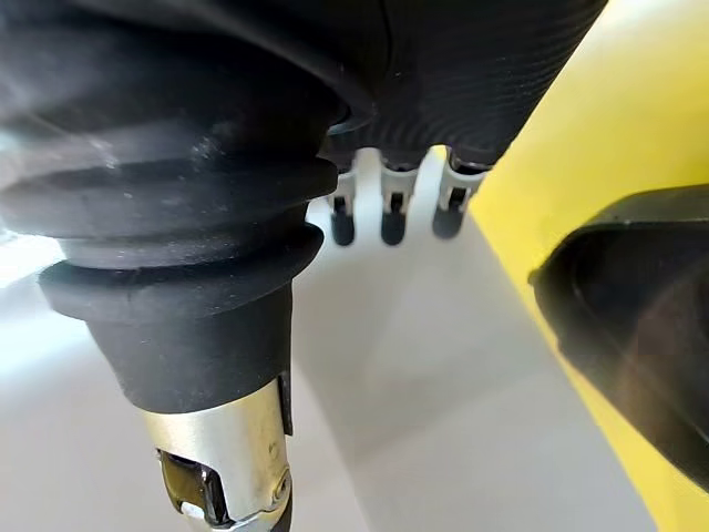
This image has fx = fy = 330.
Which is at less depth: the spot at pixel (119, 338) or the spot at pixel (270, 482)?

spot at pixel (119, 338)

When you look at this picture and think about how far things are from the camera, which would you say is nearer, the spot at pixel (628, 44) or the spot at pixel (172, 336)?

spot at pixel (172, 336)

distance camera the spot at pixel (592, 31)
Use millimeters. Roughly is fine. Digits only.

176

Depth to the spot at pixel (640, 133), please. Use millimeters. Roughly is fine. Digits only.

177

Depth of the spot at pixel (213, 124) from the viewer (millimeters)? Roughly is fine. Digits only.

45

The spot at pixel (592, 31) is how far from the spot at pixel (270, 482) (millimeters)? Roughly is fine. Digits only.

258

